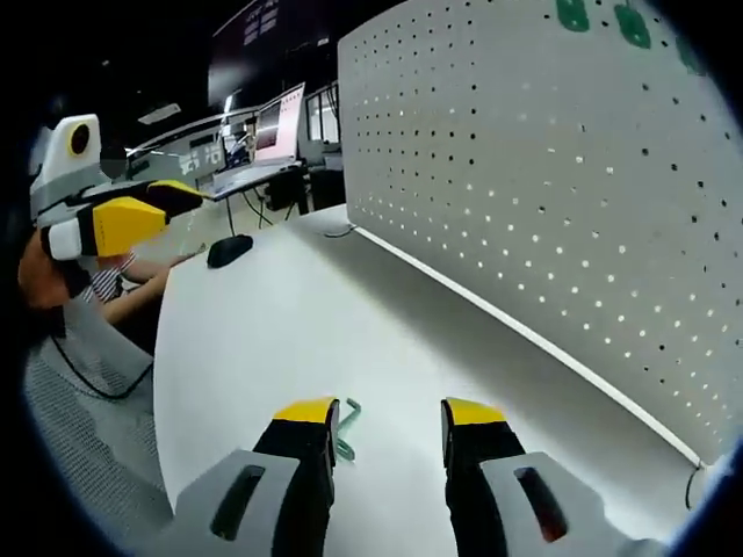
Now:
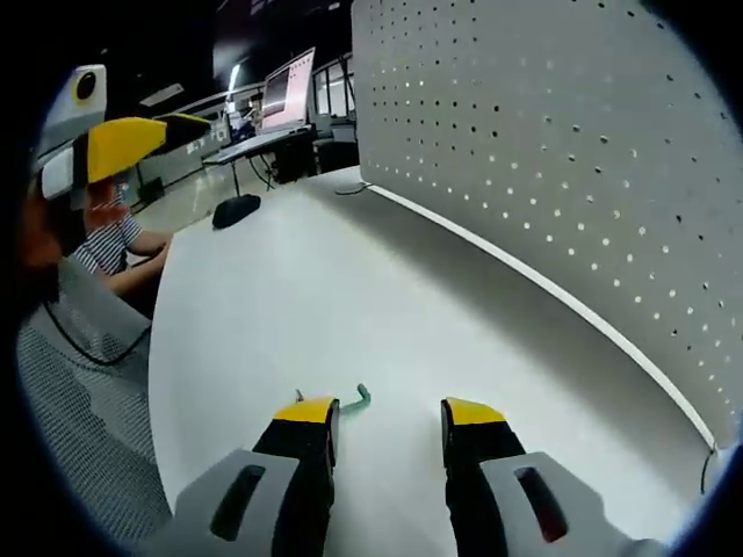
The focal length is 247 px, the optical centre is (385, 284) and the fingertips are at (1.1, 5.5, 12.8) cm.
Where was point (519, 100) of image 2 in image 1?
[513, 127]
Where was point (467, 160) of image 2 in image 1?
[455, 194]
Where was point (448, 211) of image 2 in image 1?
[430, 257]
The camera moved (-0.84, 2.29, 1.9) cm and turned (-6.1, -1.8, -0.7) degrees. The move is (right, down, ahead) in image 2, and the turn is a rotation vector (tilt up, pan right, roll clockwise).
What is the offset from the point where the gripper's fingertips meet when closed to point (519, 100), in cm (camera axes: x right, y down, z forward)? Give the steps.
Same point in image 1: (513, 127)
Lens distortion: too large to triangulate
Depth ≈ 14.1 cm
Right of the camera ≈ 11.4 cm
Down from the camera ≈ -15.7 cm
From the fingertips = (right, down, depth) - fingertips = (11.4, -15.7, 14.1) - (1.1, 5.5, 12.8) = (10.3, -21.2, 1.3) cm
Is that point where the fingertips would close? no
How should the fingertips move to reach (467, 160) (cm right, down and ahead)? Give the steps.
Same point in image 1: (455, 194)
Lens distortion: too large to triangulate
Depth ≈ 22.4 cm
Right of the camera ≈ 8.5 cm
Down from the camera ≈ -13.0 cm
From the fingertips = (right, down, depth) - fingertips = (8.5, -13.0, 22.4) - (1.1, 5.5, 12.8) = (7.4, -18.5, 9.6) cm
Is that point where the fingertips would close? no
